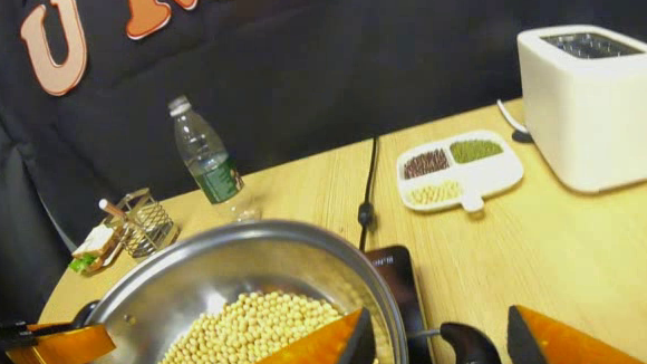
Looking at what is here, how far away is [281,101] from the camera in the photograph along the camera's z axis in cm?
67.0

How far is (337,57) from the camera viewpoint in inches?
24.06

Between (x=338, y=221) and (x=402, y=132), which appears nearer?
(x=338, y=221)

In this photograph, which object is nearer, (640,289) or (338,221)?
(640,289)

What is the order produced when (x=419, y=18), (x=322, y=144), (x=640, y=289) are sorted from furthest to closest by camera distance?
(x=322, y=144) > (x=419, y=18) > (x=640, y=289)

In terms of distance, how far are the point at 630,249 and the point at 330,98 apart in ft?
1.807

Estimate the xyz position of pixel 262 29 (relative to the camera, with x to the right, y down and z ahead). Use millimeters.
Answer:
(-122, -299, 596)

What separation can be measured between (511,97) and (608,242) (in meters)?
0.451

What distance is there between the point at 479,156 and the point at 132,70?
69.3cm

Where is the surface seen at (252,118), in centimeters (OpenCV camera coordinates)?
(-14.1, -13.6, 69.8)

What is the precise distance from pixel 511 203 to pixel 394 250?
0.150m

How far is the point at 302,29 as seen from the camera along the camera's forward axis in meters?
0.590

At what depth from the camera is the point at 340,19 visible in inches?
22.51

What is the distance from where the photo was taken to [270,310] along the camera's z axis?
0.283 m

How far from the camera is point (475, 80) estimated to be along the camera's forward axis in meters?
0.599

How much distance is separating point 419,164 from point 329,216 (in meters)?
0.141

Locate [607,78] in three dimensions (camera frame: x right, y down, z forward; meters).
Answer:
(0.221, -0.099, 0.220)

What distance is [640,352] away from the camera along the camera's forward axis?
14.6 cm

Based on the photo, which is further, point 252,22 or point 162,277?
point 252,22

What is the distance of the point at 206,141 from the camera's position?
18.74 inches

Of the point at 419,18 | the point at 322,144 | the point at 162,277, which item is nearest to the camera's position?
the point at 162,277

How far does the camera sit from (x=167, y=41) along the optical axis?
0.625 m

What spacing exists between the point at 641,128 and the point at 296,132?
22.79 inches
